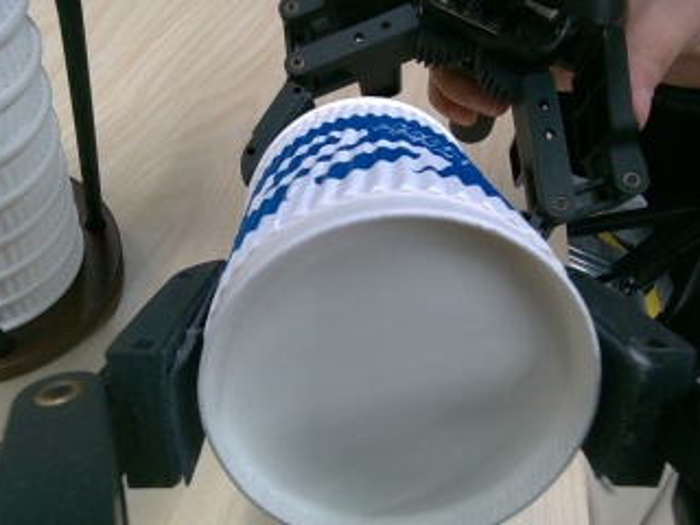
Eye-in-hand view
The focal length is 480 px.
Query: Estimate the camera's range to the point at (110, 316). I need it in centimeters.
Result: I'd say 19.9 cm.
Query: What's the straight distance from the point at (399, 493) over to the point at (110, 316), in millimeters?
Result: Approximately 164 mm.
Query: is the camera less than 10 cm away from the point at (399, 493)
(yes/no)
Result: Yes.
